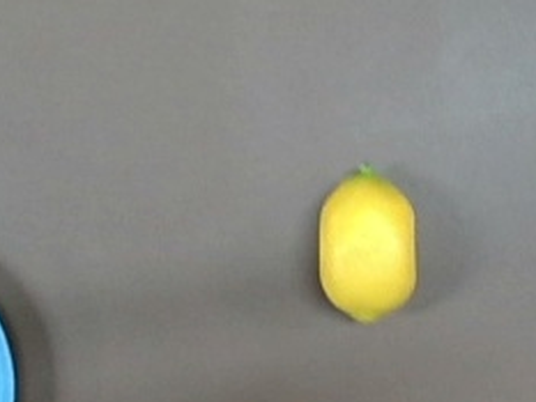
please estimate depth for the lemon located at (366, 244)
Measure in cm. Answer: Approx. 51.5 centimetres
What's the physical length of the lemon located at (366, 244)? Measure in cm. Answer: Approx. 9.3 centimetres
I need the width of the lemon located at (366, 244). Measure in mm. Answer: Approx. 58 millimetres
